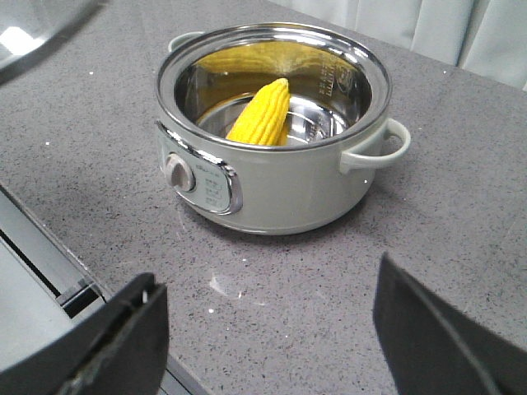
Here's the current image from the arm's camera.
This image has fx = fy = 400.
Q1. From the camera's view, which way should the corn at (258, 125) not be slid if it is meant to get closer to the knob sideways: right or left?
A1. Right

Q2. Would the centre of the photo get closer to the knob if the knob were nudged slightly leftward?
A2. No

